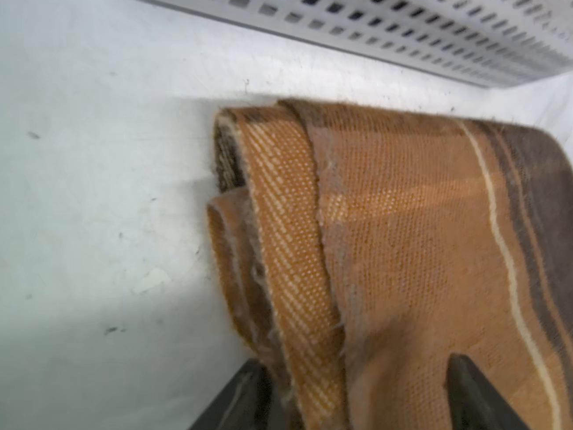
Estimate the distance from the camera to the spot at pixel (x=485, y=412). Answer: Approx. 6.1 centimetres.
Which one is more in the foreground, the spot at pixel (x=160, y=48) or the spot at pixel (x=236, y=423)? Answer: The spot at pixel (x=236, y=423).
Depth order question: does the spot at pixel (x=524, y=384) come after the spot at pixel (x=42, y=82) going away from the camera? Write 1 for yes and 0 for no. Answer: 1
What's the z-distance of the spot at pixel (x=119, y=232) from the camera? Answer: Approx. 9.5 centimetres.
So how far away from us is the spot at pixel (x=214, y=14) in this picture? Answer: Approx. 11.4 centimetres.
What's the straight distance from the spot at pixel (x=160, y=48) over to the spot at pixel (x=42, y=82)? Answer: Approx. 3.4 centimetres.
